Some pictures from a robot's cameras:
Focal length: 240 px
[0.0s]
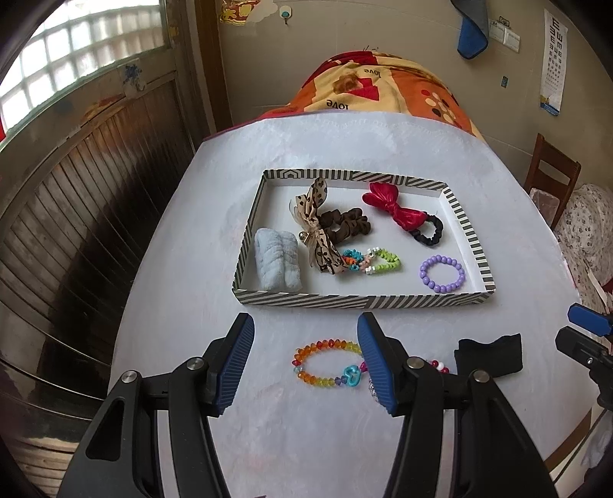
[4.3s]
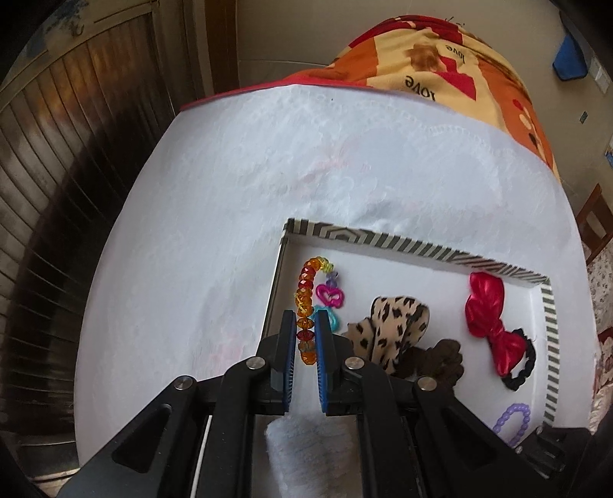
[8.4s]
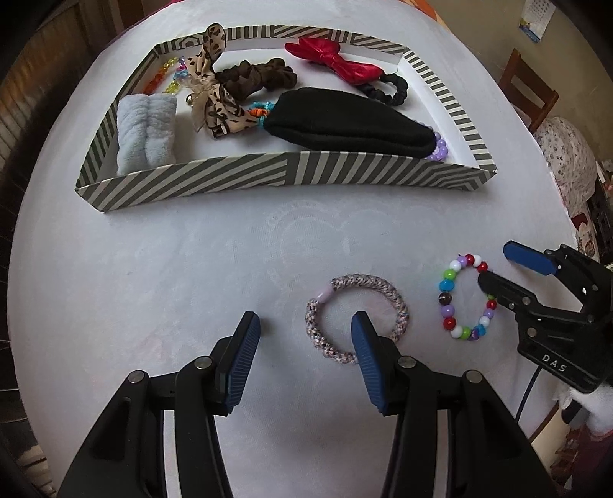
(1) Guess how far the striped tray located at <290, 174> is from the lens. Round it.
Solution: approx. 13 centimeters
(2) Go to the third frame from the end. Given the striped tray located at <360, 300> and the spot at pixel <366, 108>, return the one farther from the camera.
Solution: the spot at pixel <366, 108>
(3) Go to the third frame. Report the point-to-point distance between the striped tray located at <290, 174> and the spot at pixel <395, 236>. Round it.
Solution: approx. 8 centimeters
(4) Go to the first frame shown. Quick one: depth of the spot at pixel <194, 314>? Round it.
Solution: approx. 26 centimeters
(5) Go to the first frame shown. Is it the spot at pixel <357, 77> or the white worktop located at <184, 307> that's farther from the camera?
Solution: the spot at pixel <357, 77>
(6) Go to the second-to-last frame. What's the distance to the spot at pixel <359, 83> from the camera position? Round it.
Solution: approx. 22 centimeters
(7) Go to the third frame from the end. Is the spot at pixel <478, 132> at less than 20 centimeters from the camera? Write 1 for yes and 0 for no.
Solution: 0
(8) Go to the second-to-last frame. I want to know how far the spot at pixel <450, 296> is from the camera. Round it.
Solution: approx. 19 centimeters
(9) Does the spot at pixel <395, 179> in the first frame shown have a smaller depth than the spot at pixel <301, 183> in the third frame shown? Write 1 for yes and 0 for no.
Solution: 0
